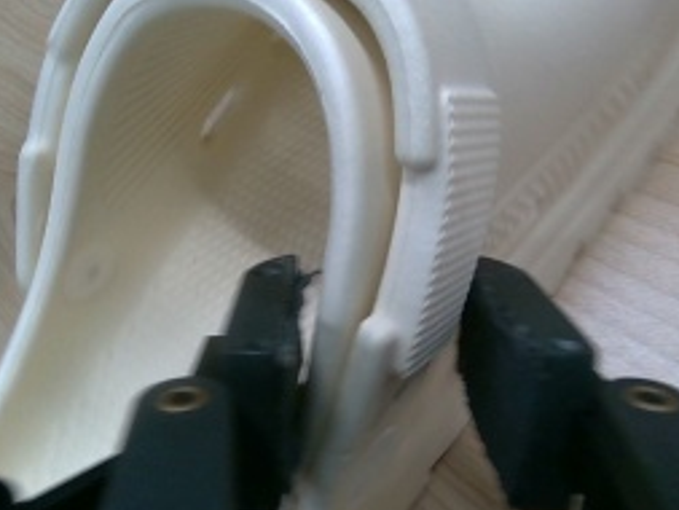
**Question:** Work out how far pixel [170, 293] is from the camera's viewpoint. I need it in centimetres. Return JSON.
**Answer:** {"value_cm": 17.9}

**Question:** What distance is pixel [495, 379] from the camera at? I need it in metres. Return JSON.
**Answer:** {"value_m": 0.080}

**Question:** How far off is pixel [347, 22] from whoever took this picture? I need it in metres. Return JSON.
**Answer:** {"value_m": 0.085}

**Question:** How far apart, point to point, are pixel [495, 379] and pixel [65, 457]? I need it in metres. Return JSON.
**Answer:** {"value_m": 0.135}

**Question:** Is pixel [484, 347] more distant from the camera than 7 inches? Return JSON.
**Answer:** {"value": false}

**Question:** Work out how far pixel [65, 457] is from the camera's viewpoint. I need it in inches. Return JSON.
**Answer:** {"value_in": 6.4}

